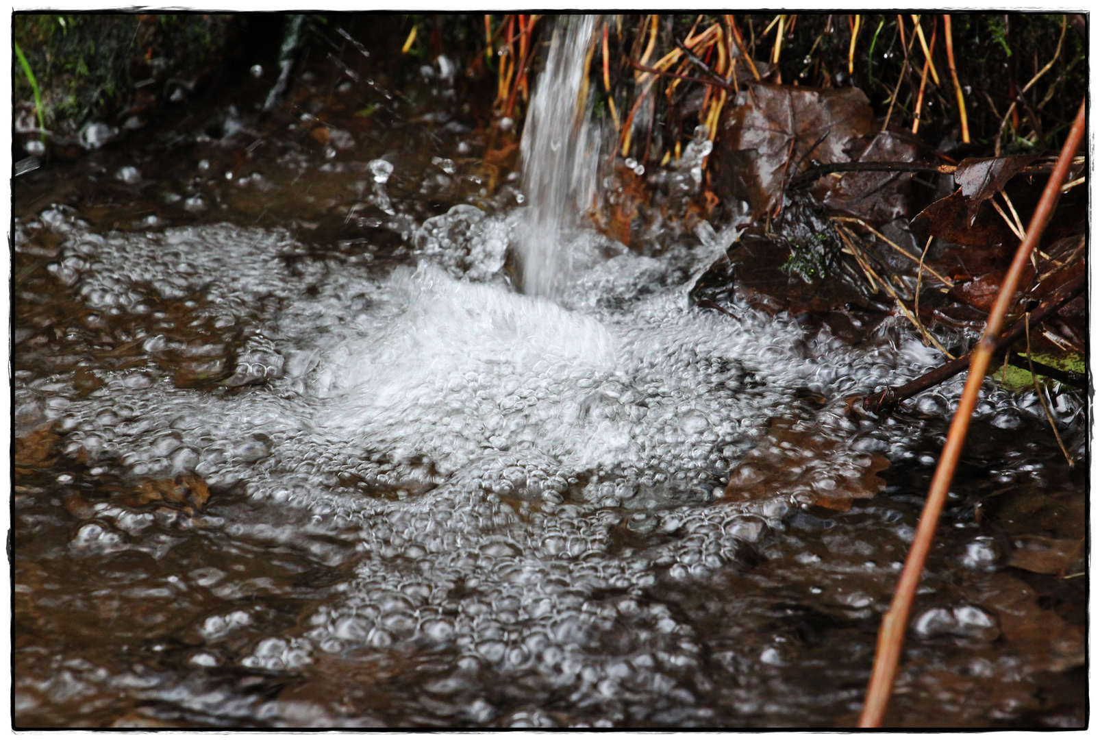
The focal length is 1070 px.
| estimated depth of the red diagonal stick located at x=956, y=448 | 521 mm |
| distance camera to the spot at x=331, y=524 | 729 mm |
| camera range to the spot at x=740, y=473 | 764 mm |
| spatial distance the red diagonal stick located at x=956, y=448 to the spot at x=740, y=473 | 253 mm |
| the spot at x=411, y=523 distance from lens | 729 mm |
| distance from camera to the spot at x=651, y=589 | 672 mm |
